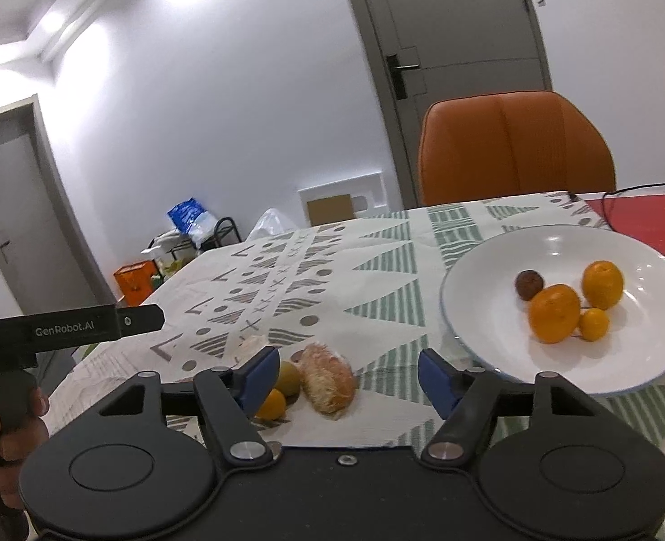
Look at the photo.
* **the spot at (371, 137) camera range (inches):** 61.9
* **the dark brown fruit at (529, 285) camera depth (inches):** 9.4
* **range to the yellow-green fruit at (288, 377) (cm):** 24.2
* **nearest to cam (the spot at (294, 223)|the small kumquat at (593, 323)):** small kumquat at (593, 323)
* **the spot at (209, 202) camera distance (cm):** 195.0
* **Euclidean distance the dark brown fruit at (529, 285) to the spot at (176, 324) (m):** 0.392
